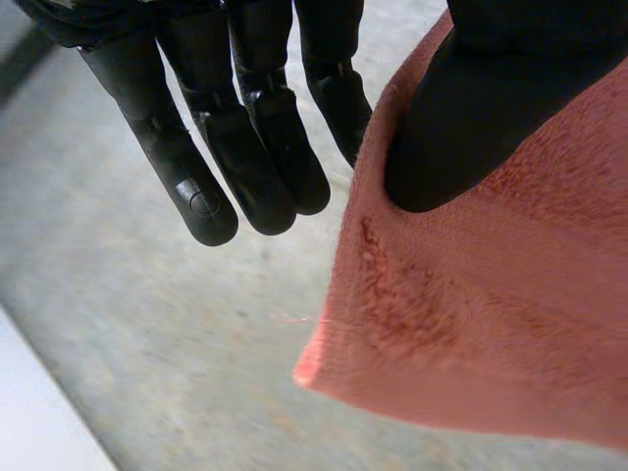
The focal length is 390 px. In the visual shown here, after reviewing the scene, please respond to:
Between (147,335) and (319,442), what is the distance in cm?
34.4

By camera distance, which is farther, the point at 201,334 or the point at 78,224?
the point at 78,224

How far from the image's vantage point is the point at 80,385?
26.17 inches

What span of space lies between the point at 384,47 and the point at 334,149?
9.09 inches

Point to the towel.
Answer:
(490, 314)

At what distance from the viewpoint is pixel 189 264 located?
68.2 centimetres

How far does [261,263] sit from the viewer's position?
2.088 feet

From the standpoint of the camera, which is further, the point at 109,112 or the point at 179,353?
the point at 109,112

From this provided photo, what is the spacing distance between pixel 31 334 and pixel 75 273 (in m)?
0.14

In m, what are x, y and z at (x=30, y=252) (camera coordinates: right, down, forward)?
(-0.620, 0.030, 0.832)

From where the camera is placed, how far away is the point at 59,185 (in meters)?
0.88

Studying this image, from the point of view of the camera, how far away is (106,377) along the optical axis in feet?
2.14

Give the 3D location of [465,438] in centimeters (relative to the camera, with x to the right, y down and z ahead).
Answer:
(18.2, 24.1, 46.1)

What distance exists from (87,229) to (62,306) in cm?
16.3

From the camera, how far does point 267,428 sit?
0.54 m

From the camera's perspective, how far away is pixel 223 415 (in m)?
0.56

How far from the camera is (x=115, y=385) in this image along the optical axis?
0.64 m
